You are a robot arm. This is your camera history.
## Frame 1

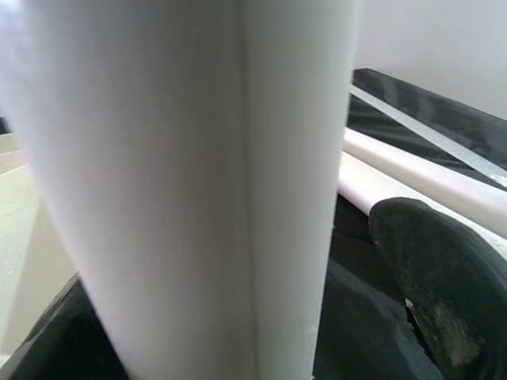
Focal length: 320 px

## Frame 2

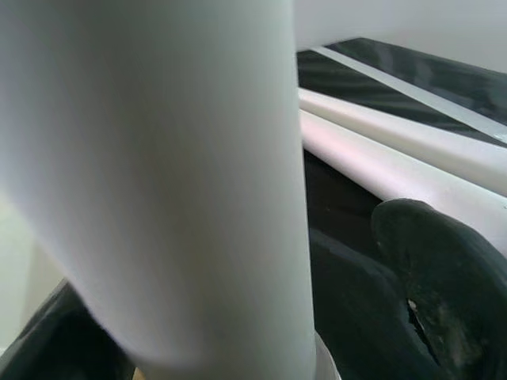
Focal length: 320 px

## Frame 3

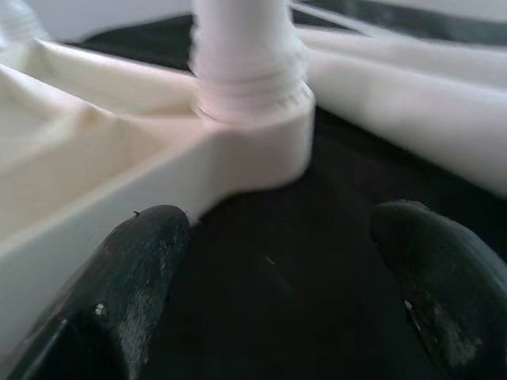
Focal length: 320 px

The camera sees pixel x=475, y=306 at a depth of 6.1 centimeters.
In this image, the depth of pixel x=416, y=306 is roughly 7.7 centimeters.
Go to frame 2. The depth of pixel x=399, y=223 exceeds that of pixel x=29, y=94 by 4.2 centimeters.
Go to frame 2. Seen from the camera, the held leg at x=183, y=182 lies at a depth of 4.7 centimeters.
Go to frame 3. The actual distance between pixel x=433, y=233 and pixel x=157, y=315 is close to 6.6 centimeters.
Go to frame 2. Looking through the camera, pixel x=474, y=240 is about 6.5 centimeters away.
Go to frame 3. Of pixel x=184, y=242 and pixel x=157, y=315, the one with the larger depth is pixel x=184, y=242.
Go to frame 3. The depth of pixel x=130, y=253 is 6.6 centimeters.
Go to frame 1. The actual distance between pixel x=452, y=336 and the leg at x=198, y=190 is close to 5.5 centimeters.
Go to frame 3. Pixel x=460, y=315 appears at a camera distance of 6.4 centimeters.
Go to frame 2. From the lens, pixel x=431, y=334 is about 6.8 centimeters away.
